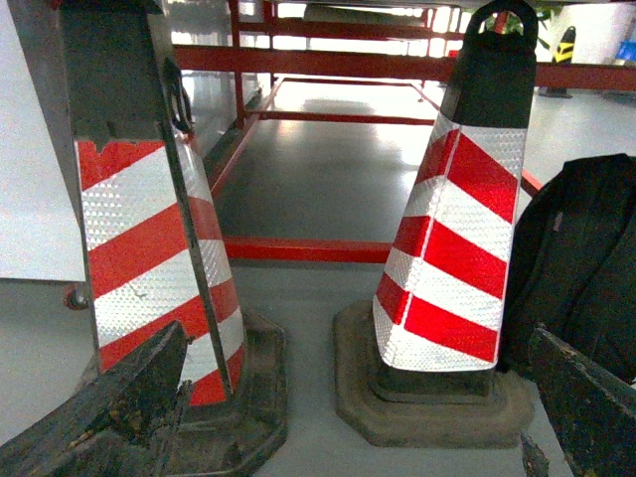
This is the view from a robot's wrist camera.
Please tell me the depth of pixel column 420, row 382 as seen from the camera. 28.1in from the camera.
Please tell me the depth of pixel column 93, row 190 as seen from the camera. 18.0in from the camera.
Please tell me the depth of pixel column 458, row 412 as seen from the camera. 27.6in from the camera.
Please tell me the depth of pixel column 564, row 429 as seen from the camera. 3.4in from the camera.
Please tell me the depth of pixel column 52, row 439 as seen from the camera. 2.4in from the camera.
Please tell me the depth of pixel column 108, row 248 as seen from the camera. 19.2in from the camera.
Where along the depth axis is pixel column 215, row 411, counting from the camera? It's 24.7in away.
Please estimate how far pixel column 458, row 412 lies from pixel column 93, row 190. I'd say 26.0in.
